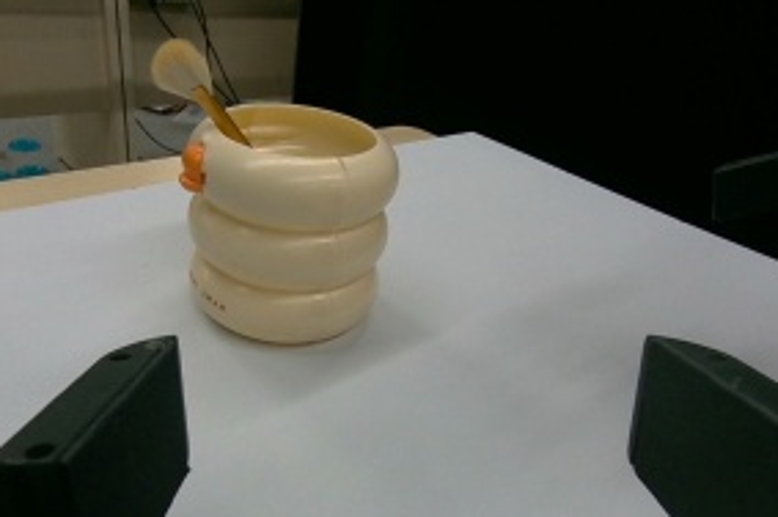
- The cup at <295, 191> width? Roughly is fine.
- about 94 mm
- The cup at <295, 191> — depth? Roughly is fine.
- about 254 mm
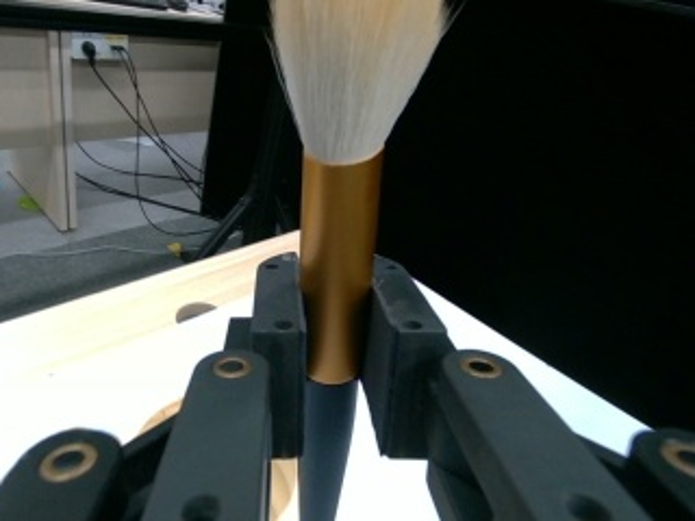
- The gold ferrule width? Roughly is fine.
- about 14 mm
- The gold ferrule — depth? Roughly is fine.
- about 82 mm
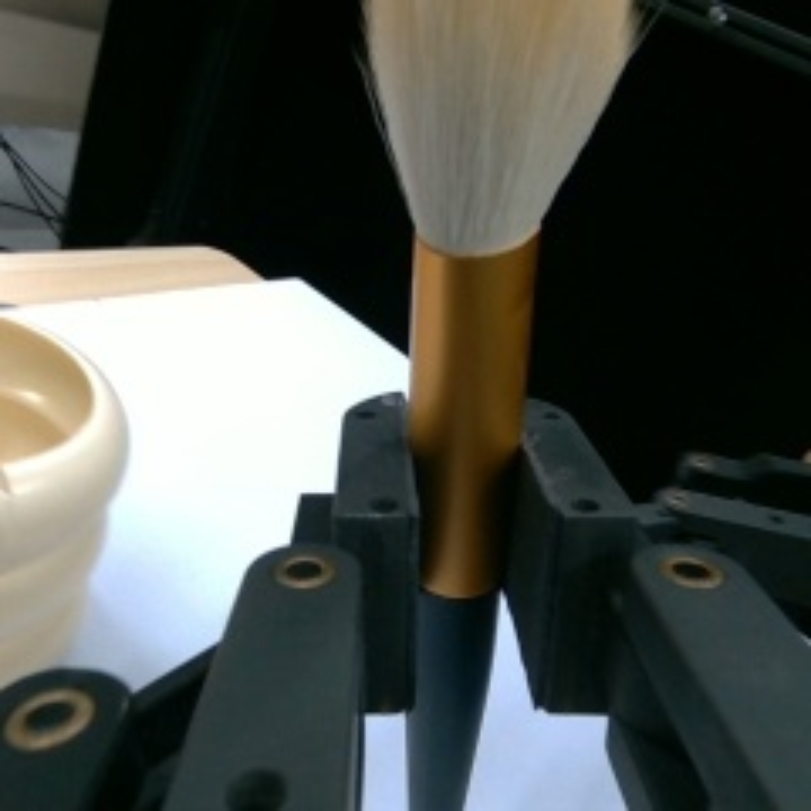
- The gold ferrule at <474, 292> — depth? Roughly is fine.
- about 82 mm
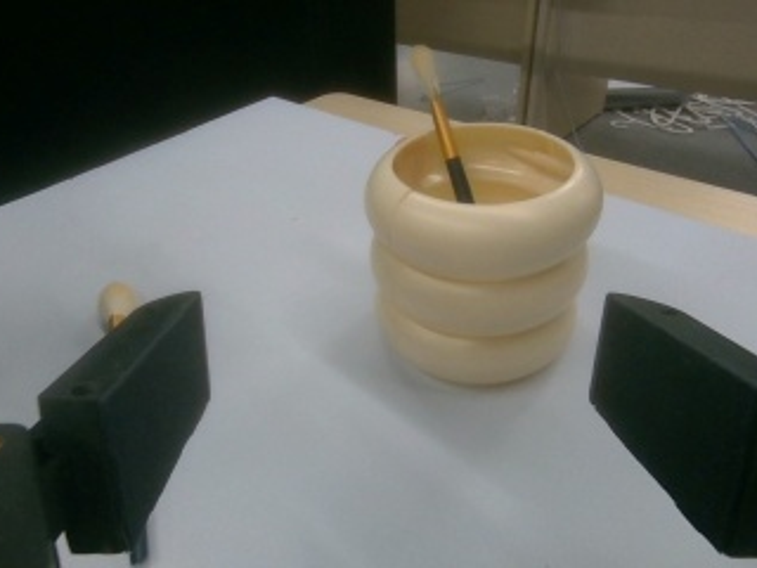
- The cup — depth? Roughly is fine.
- about 201 mm
